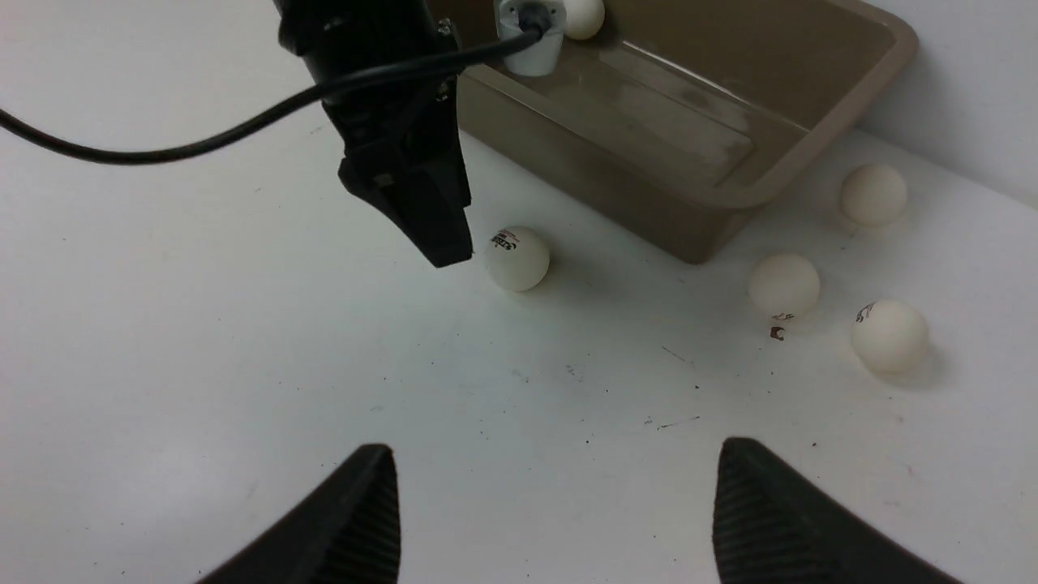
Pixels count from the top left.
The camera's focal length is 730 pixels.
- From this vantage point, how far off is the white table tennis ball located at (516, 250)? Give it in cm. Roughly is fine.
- 43 centimeters
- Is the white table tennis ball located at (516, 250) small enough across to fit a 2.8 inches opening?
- yes
